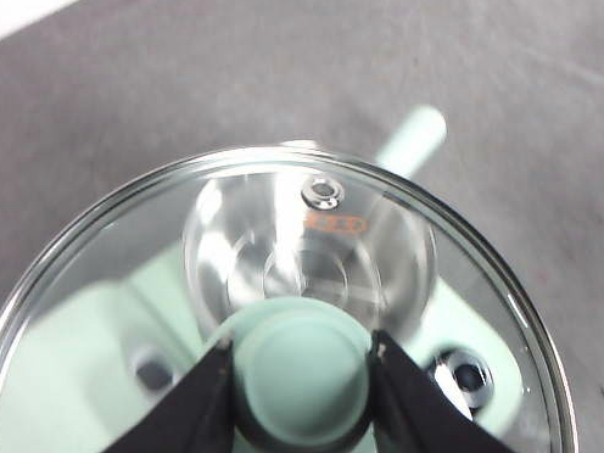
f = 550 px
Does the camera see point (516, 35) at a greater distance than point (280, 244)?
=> Yes.
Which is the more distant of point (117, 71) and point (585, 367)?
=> point (117, 71)
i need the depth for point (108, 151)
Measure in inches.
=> 20.1
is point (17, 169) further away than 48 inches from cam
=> No.
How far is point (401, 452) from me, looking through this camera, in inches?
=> 3.7
